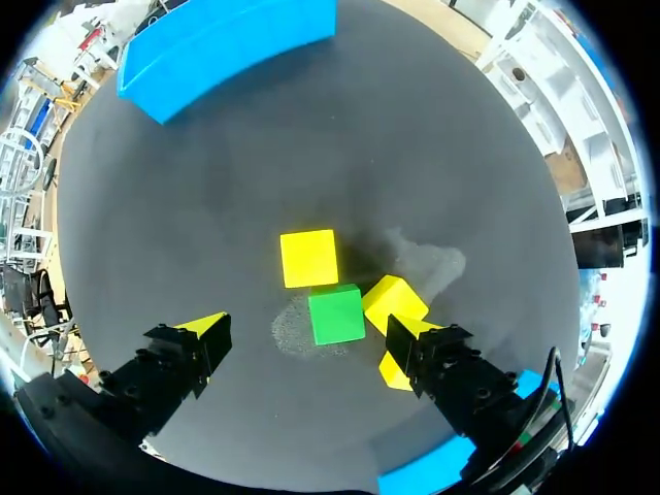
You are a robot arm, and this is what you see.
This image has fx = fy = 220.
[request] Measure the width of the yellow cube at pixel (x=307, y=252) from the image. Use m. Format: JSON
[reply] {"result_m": 0.028}
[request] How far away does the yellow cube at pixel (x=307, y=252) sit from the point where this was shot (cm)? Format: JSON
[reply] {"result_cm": 11.7}
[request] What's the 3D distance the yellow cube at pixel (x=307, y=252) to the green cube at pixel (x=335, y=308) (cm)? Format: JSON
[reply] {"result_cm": 3.4}
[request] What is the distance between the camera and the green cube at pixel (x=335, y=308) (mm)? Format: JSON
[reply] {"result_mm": 113}
